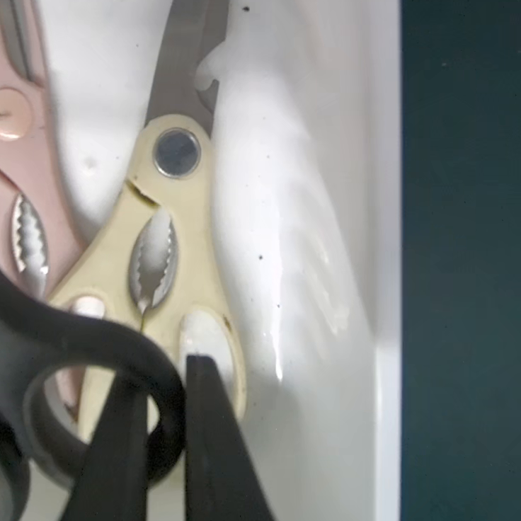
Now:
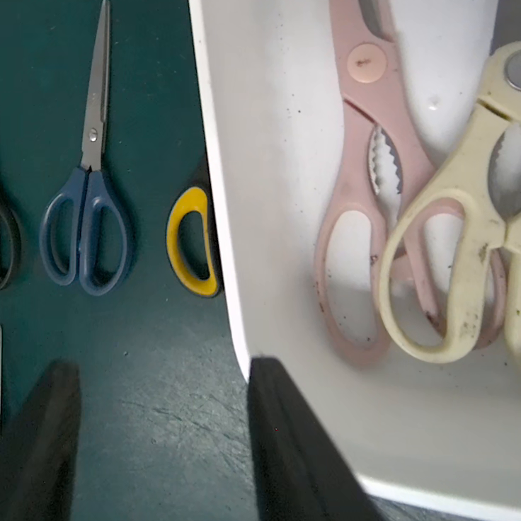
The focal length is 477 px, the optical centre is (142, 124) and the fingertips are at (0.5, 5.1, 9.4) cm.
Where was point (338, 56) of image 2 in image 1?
out of view
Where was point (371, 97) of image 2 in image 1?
[14, 158]
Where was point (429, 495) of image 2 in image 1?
out of view
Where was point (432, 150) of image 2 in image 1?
[83, 222]
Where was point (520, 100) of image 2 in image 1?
[167, 188]
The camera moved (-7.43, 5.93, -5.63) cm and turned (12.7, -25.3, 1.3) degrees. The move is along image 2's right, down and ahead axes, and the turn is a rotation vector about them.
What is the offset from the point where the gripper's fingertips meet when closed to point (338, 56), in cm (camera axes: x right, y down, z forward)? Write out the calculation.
Match in image 1: out of view, so can't triangulate
Depth ≈ 22.4 cm
Right of the camera ≈ 9.2 cm
Down from the camera ≈ -3.0 cm
From the fingertips = (right, down, depth) - fingertips = (9.2, -3.0, 22.4) - (0.5, 5.1, 9.4) = (8.7, -8.1, 13.0) cm
If I closed now, would that point be between the fingertips? no
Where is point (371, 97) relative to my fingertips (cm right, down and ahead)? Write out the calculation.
Match in image 1: (14, 158)
Lens distortion: small
Without the rotation = (14, 158) rotated by (-12.7, 25.3, -1.3) degrees = (231, 268)
Disparity in y = 268 - 97 = 171 px
Pixels from centre = 268 - 124 = 144 px
Depth = (focal length * move down - pixels from centre * move ahead) / disparity = (477 * 5.93 - 144 * (-5.63)) / 171 = (2828.61 - (-810.72)) / 171 = 3639.33 / 171 = 21.3 cm
Right of the camera = (x - centre x) * depth / focal length = (371 - 142) * 21.3 / 477 = 10.2 cm
Down from the camera = (y - centre y) * depth / focal length = (97 - 124) * 21.3 / 477 = -1.2 cm
From the fingertips = (right, down, depth) - fingertips = (10.2, -1.2, 21.3) - (0.5, 5.1, 9.4) = (9.7, -6.3, 11.9) cm
If I closed now, would that point be between the fingertips? no
